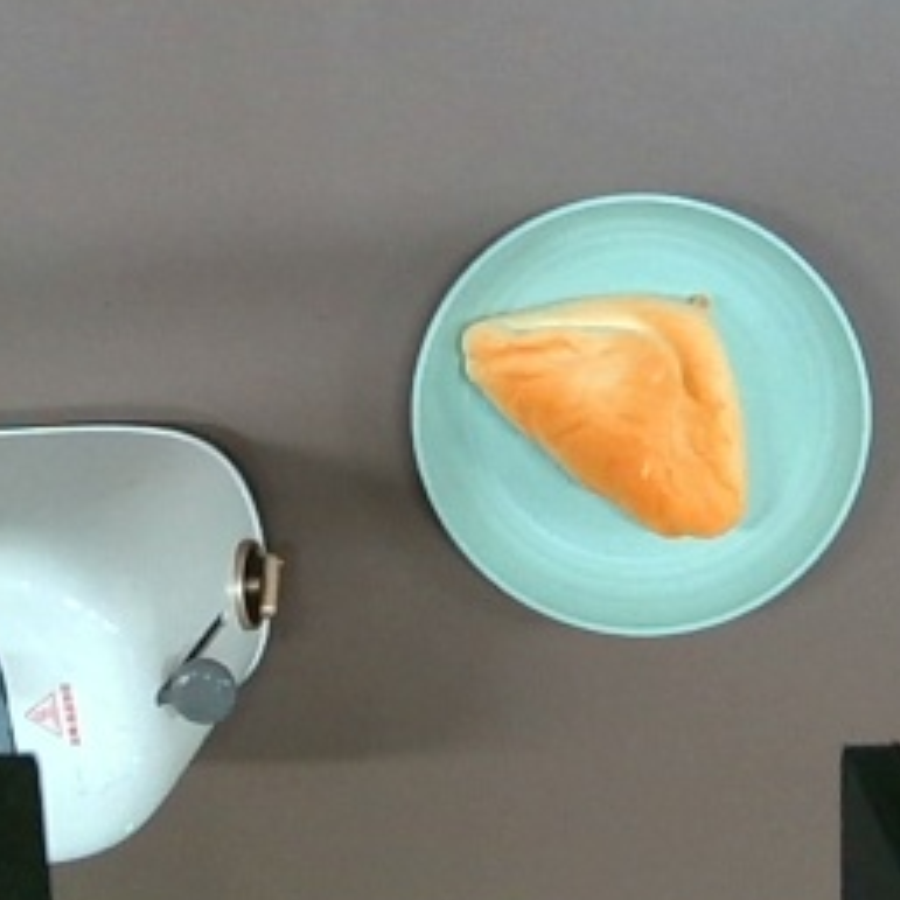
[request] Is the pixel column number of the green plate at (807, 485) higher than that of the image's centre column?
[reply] yes
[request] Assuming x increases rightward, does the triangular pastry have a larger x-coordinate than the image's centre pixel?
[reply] yes
